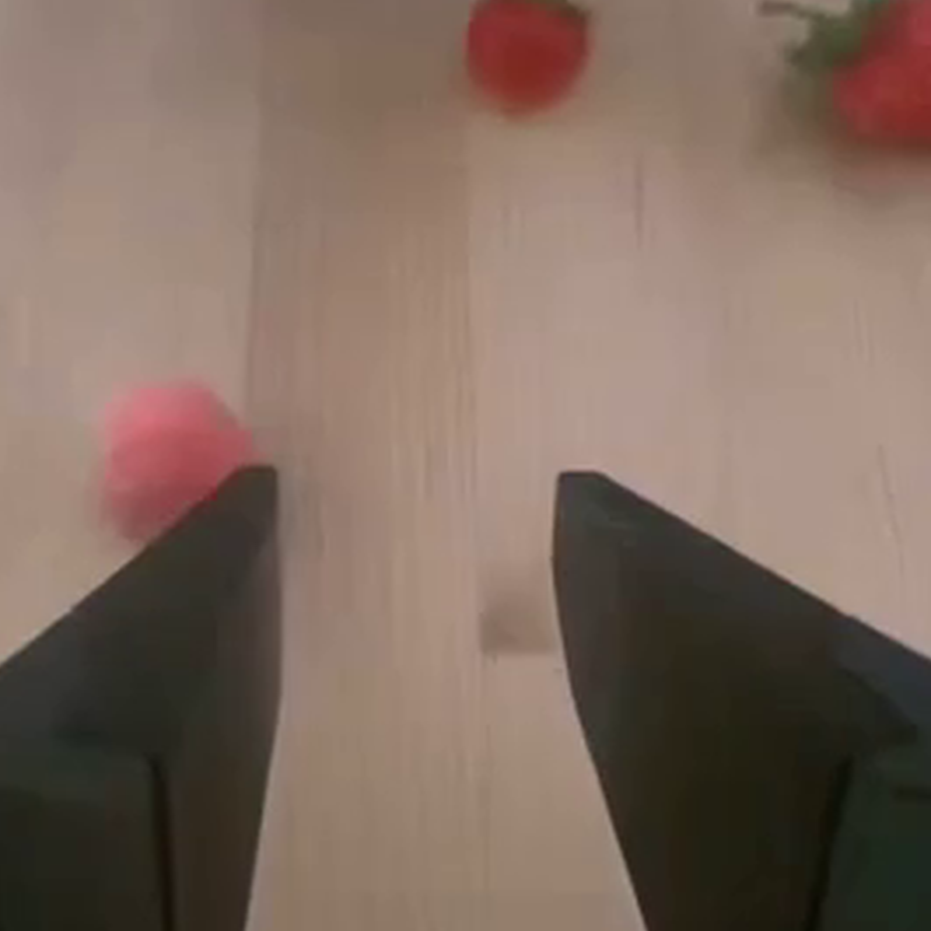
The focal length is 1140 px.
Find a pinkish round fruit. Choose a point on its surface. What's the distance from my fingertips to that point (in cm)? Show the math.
Where the fingertips would meet: pixel (439, 537), depth ≈ 10.9 cm
Pinkish round fruit: pixel (173, 449), depth ≈ 22.0 cm
Ahead = object depth - fingertip depth = 22.0 - 10.9 = 11.1 cm
Right of the fingertips ≈ -4.1 cm
Down from the fingertips ≈ 0.2 cm
Straight-line distance = √(ahead² + right² + down²) = √(11.1² + (-4.1)² + 0.2²) = 11.8 cm
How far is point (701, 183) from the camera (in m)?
0.24
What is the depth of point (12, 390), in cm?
24.0
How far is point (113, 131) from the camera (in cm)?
26.4
